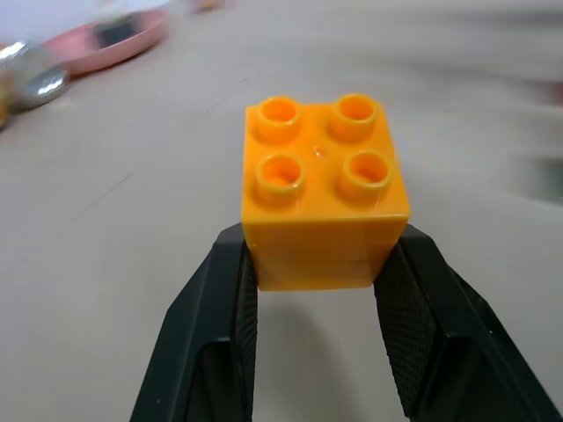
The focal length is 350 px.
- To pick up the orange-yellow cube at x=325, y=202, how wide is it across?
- Roughly 0.034 m.
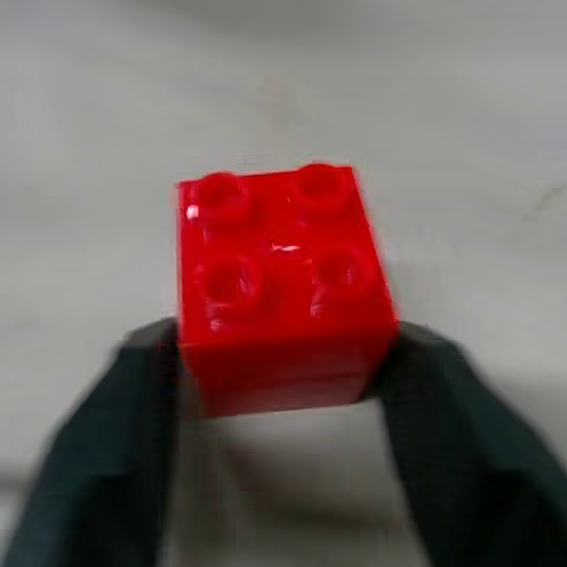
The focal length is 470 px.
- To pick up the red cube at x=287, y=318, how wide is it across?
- Roughly 0.034 m.
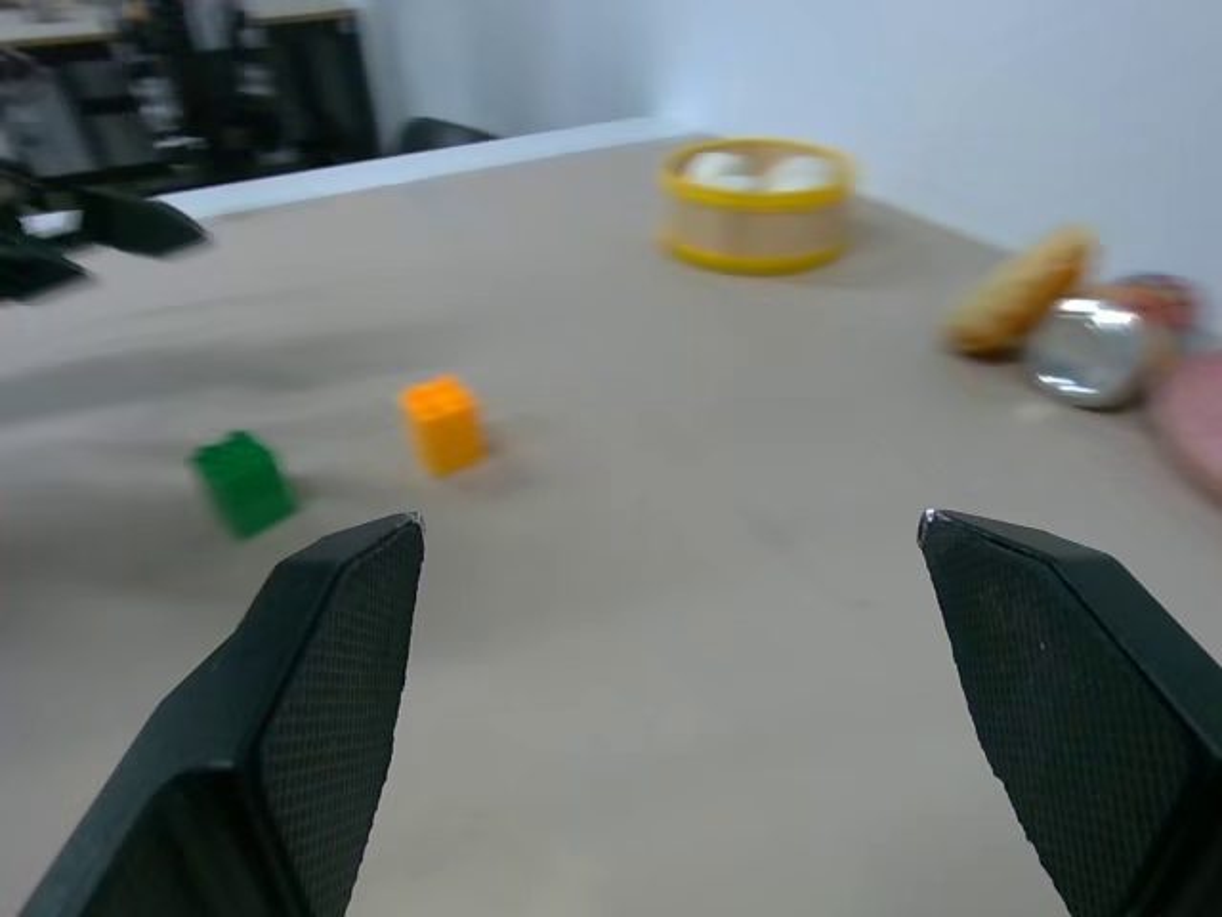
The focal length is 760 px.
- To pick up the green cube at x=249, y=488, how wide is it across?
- Roughly 0.032 m.
